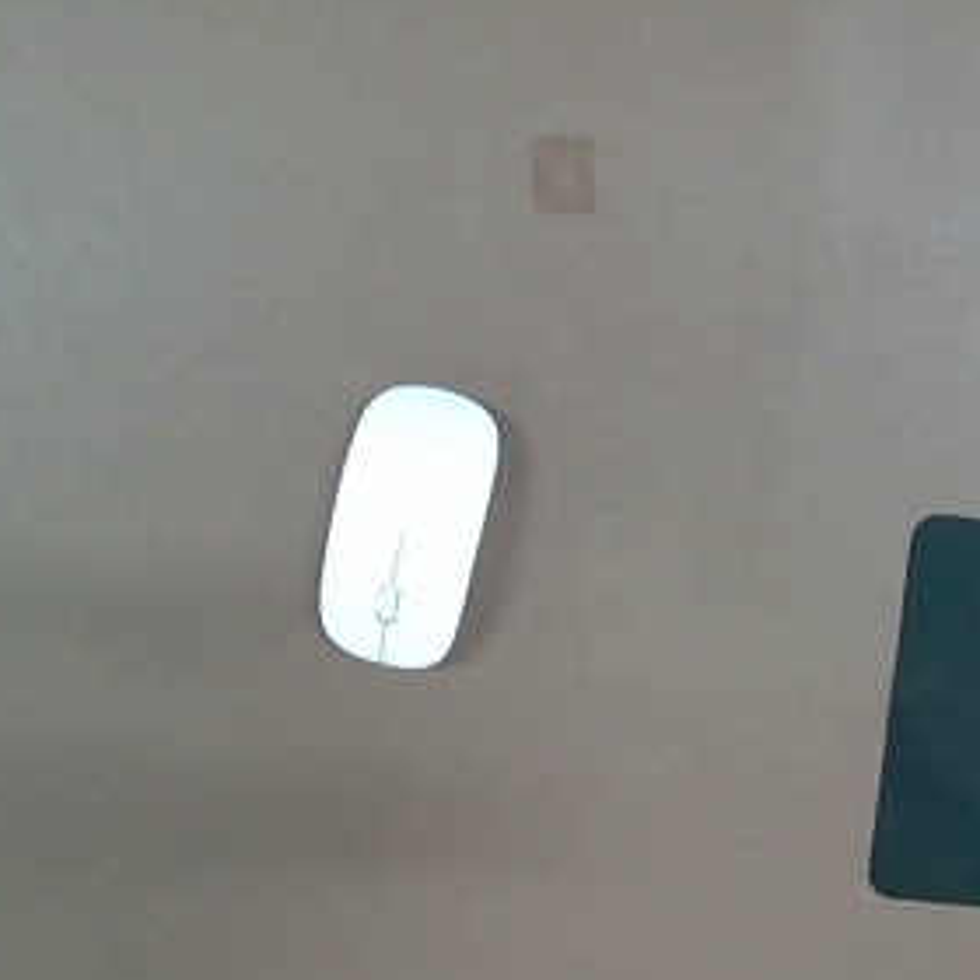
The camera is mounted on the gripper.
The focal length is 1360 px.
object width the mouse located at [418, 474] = 0.06 metres
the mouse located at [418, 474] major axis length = 0.11 metres
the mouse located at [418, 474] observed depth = 0.53 metres
